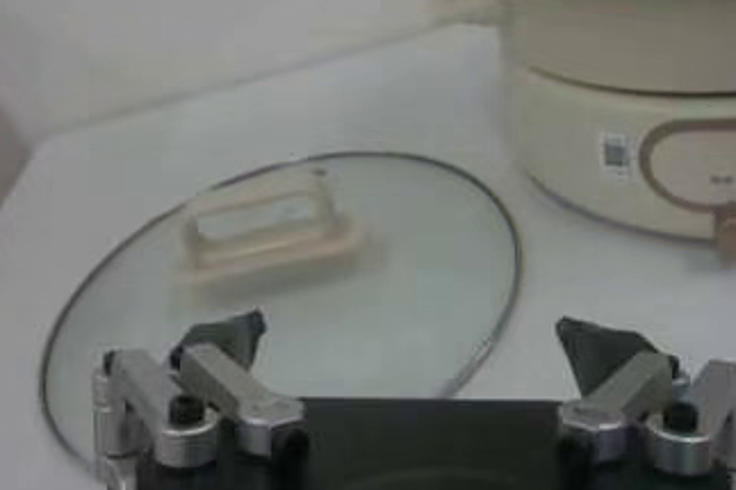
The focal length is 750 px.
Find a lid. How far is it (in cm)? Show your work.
Pixel: (363, 245)
Opposite edges: (49, 337), (519, 250)
Span in the image = √((519 − 49)² + (337 − 250)²) = 478 px
Real span ≈ 28.7 cm
Distance = focal length × real span / span in the image = 750 × 28.7 / 478 = 45.0 cm
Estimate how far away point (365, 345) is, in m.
0.387
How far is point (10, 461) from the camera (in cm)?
37.7
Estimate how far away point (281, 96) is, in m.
0.696
